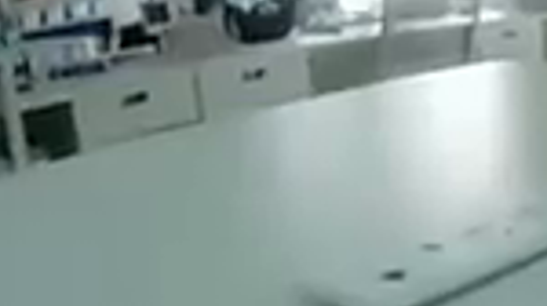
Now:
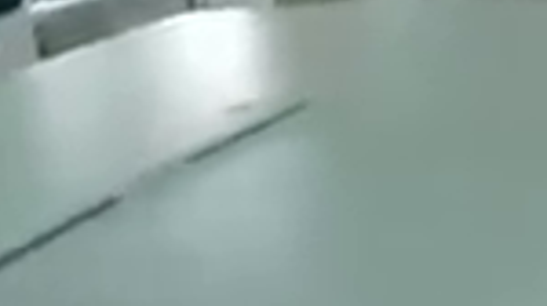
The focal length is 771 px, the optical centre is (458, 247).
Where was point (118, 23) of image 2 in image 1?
[386, 68]
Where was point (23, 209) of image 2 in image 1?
[459, 229]
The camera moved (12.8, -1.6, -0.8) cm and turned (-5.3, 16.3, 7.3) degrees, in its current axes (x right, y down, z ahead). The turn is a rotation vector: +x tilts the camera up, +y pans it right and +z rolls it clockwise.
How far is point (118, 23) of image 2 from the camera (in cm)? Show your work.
Same point in image 1: (386, 68)
Lens distortion: too large to triangulate
Estimated depth ~ 242.6 cm
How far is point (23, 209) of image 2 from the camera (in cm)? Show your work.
Same point in image 1: (459, 229)
Lens distortion: too large to triangulate
Estimated depth ~ 37.4 cm
